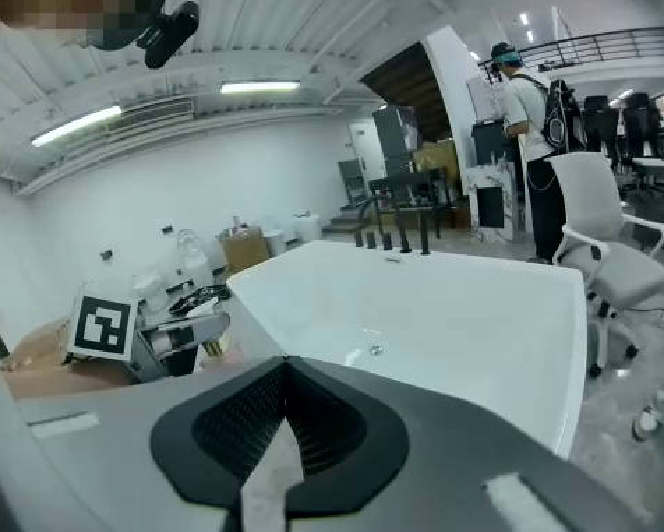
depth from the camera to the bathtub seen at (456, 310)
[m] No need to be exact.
0.8

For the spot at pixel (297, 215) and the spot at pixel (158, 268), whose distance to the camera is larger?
spot at pixel (297, 215)

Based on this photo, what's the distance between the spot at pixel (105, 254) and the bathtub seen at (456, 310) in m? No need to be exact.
4.2

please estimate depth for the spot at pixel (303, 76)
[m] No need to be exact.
2.4

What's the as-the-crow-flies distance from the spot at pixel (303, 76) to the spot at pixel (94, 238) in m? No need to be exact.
4.1

